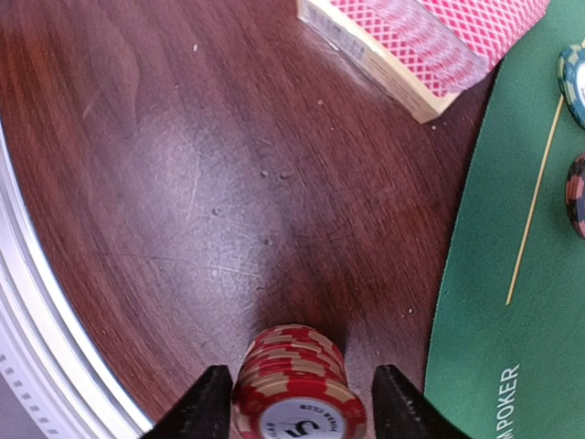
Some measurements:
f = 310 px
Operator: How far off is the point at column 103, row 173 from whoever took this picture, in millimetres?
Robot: Roughly 118 millimetres.
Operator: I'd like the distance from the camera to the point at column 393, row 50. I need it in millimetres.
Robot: The camera is 86 millimetres from the point at column 393, row 50.
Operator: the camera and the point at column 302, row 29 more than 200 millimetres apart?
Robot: No.
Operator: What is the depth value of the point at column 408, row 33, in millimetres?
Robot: 81 millimetres from the camera.
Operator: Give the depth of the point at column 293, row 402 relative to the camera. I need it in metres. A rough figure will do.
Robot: Close to 0.07 metres.
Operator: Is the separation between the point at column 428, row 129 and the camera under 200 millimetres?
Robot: Yes.
